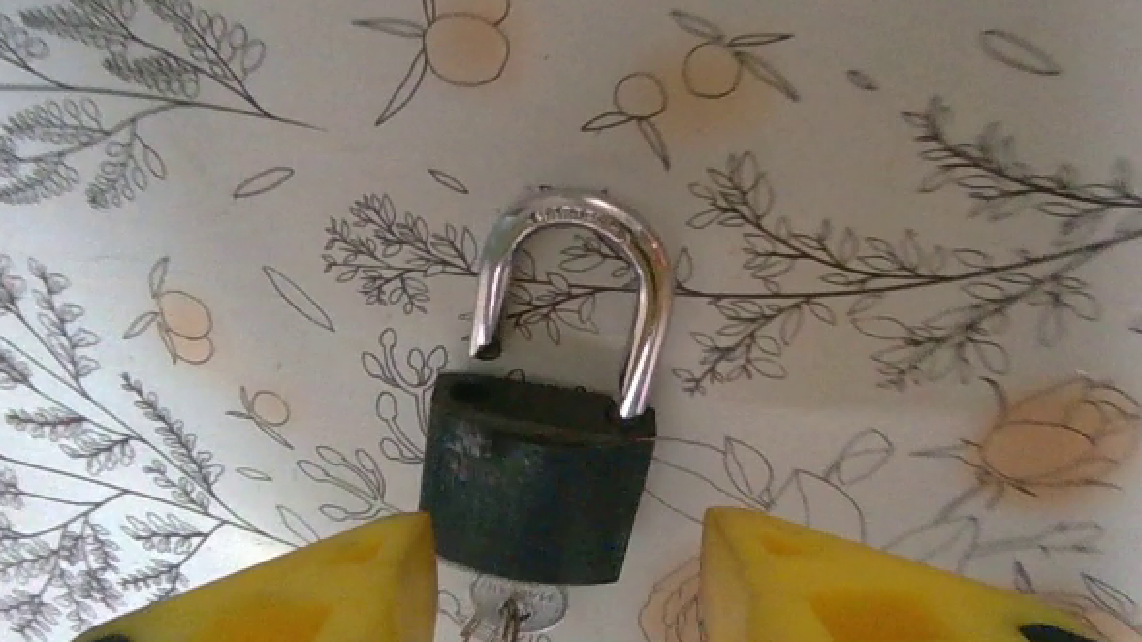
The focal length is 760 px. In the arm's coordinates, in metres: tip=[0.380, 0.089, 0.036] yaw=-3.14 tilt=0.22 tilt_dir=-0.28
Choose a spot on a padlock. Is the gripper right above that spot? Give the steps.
Padlock: at (539, 454)
Going straight down, the gripper lands at: (587, 485)
Offset right in the image: about -0.006 m
Offset up in the image: about 0.004 m
Image right, in the arm's axes = (cos(yaw), sin(yaw)) = (cos(-3.14), sin(-3.14)) = (-1.000, -0.002)
Image up, in the arm's axes = (-sin(yaw), cos(yaw)) = (0.002, -1.000)
Move = offset right * image right + offset up * image up = -0.006 * (-1.000, -0.002) + 0.004 * (0.002, -1.000) = (0.006, -0.004) m
Target = tip + move = (0.380, 0.089) + (0.006, -0.004) = (0.386, 0.085) m
Distance to move = sqrt(0.006^2 + (-0.004)^2) = 0.007 m
Lined up (within 0.02 m)? 0.007 < 0.02, so yes
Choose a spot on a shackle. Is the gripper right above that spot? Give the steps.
Shackle: at (574, 251)
Going straight down, the gripper lands at: (587, 485)
Offset right in the image: about -0.003 m
Offset up in the image: about 0.030 m
Image right, in the arm's axes = (cos(yaw), sin(yaw)) = (cos(-3.14), sin(-3.14)) = (-1.000, -0.002)
Image up, in the arm's axes = (-sin(yaw), cos(yaw)) = (0.002, -1.000)
Move = offset right * image right + offset up * image up = -0.003 * (-1.000, -0.002) + 0.030 * (0.002, -1.000) = (0.003, -0.030) m
Target = tip + move = (0.380, 0.089) + (0.003, -0.030) = (0.383, 0.059) m
Distance to move = sqrt(0.003^2 + (-0.030)^2) = 0.030 m
Lined up (within 0.02 m)? 0.030 >= 0.02, so no
